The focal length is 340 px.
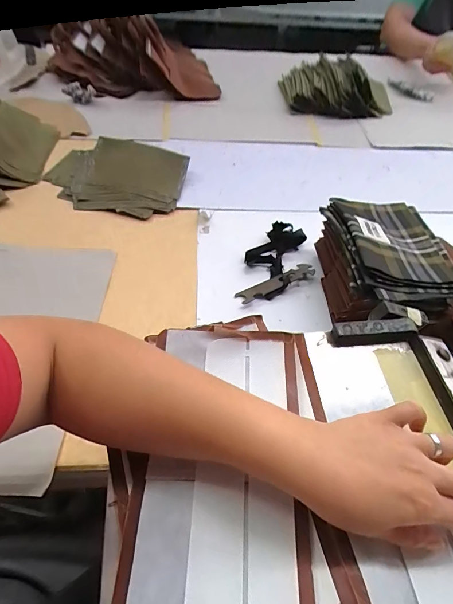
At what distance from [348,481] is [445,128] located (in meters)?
1.00

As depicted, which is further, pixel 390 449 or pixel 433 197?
pixel 433 197

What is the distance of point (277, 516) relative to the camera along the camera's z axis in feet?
0.78

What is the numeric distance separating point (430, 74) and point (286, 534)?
1157mm

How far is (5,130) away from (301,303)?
2.445 ft

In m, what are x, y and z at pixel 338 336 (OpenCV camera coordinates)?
(0.107, 0.033, 0.330)

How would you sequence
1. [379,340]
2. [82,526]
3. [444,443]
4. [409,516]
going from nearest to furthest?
[409,516] < [444,443] < [379,340] < [82,526]

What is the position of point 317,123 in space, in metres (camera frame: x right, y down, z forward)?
(0.227, -0.444, 0.854)

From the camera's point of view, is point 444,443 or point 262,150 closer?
point 444,443

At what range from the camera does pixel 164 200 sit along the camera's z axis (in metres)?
0.66

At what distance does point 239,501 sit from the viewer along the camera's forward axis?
0.24 meters

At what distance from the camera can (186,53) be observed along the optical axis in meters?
0.85

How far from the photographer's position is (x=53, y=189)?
0.70 metres

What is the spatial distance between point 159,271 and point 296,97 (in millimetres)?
570

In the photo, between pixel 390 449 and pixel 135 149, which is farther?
pixel 135 149

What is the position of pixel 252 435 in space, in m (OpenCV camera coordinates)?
(0.016, 0.084, 0.217)

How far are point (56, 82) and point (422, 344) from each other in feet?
3.69

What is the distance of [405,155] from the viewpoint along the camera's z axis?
0.75m

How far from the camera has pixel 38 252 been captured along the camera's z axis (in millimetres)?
598

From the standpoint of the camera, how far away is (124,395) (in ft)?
0.76

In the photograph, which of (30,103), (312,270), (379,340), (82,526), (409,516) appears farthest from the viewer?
(30,103)

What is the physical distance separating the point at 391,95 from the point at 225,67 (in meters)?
0.43

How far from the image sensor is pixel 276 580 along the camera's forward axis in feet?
0.71
